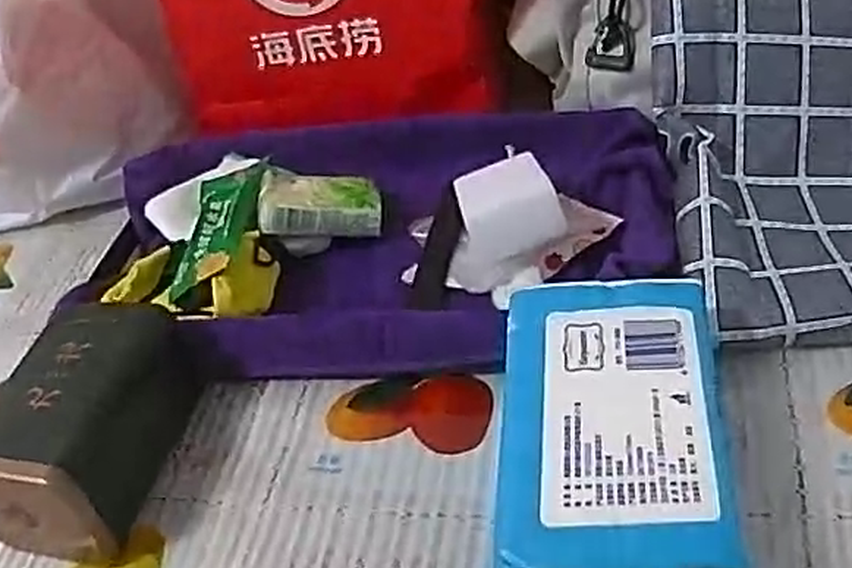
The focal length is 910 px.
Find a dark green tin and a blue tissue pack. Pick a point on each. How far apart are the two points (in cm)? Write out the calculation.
Dark green tin: pixel (82, 429), depth ≈ 36.4 cm
Blue tissue pack: pixel (625, 451), depth ≈ 33.6 cm
Offset in the image plane ≈ 23.7 cm
Depth offset = 36.4 − 33.6 = 2.8 cm
Straight-line distance = √(offset in the image plane² + depth offset²) = √(23.7² + 2.8²) = 23.9 cm
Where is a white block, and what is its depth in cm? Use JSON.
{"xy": [508, 209], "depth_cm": 46.0}
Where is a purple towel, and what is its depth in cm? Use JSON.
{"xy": [332, 326], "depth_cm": 44.1}
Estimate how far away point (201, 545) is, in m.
0.39
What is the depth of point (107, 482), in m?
0.38
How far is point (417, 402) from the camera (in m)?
0.45
